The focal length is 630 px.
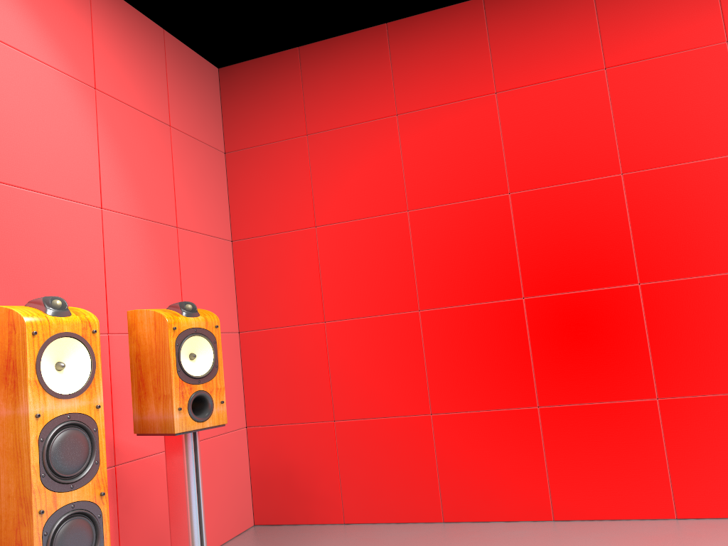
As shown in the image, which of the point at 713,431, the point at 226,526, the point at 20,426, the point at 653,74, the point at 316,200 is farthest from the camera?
the point at 316,200

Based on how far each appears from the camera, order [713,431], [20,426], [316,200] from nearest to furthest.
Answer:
[20,426] → [713,431] → [316,200]

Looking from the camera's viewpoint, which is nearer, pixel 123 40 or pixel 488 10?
pixel 123 40

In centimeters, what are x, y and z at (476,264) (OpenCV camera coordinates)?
(54, -4, 301)

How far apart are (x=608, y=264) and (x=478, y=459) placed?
107cm

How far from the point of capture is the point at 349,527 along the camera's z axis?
9.97ft

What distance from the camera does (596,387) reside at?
2793mm

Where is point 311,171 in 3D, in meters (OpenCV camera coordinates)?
(-0.28, -0.53, 3.33)

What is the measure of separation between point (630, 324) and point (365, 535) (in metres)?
1.52

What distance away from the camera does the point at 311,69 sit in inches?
133

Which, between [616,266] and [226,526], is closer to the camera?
[616,266]

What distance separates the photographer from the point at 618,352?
2.78 meters

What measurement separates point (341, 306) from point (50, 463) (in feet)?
6.13

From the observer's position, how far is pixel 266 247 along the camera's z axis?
11.1 ft

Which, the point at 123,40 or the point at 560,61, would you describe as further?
the point at 560,61

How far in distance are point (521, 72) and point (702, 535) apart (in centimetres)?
213

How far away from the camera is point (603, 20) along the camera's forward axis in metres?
2.91

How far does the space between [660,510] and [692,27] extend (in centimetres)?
211

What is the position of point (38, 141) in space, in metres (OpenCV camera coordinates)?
(-1.16, -0.47, 2.24)

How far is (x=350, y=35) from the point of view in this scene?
3.32 meters

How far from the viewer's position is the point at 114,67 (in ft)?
8.85

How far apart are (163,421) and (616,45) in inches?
98.7

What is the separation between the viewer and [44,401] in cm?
148
